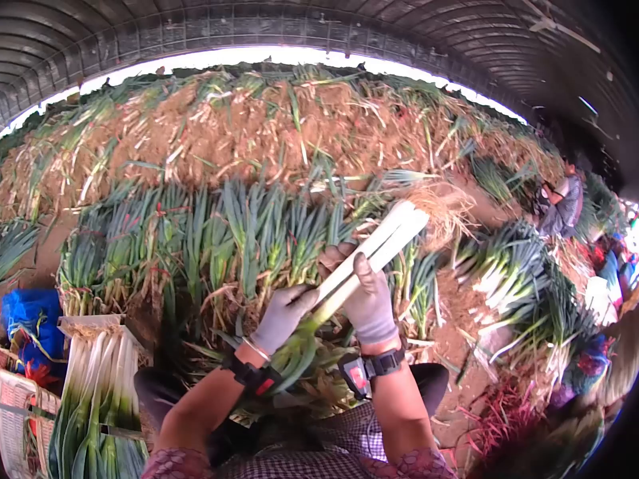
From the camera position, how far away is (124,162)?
1163 millimetres

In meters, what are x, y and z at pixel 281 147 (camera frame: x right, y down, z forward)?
(-0.237, -0.605, 1.511)

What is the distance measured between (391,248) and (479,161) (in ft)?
8.579

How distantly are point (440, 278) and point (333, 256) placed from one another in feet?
3.262

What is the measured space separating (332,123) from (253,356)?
64.37 inches

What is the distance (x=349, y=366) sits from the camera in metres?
0.315

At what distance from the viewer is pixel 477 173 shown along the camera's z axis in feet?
6.762

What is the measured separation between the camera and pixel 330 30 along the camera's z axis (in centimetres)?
509.7

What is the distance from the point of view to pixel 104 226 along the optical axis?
0.981 meters

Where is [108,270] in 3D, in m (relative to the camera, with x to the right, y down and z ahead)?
(-0.955, 0.157, 0.804)

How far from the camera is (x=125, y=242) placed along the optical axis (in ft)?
2.927

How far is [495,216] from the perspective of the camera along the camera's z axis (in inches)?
67.30

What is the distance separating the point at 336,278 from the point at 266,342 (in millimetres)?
145

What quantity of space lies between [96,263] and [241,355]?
100.9 centimetres

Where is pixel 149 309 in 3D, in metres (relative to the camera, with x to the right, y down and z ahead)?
(-0.623, 0.273, 0.726)

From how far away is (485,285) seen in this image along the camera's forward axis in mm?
999

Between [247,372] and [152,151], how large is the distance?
1569 mm

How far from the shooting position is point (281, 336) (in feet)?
1.134
